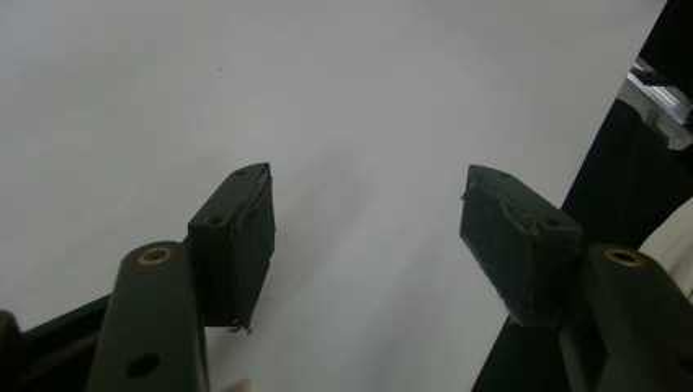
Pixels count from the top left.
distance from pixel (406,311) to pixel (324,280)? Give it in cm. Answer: 3.7 centimeters
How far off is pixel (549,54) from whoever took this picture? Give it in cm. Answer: 22.6 centimeters
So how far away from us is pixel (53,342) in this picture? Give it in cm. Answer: 6.1 centimeters
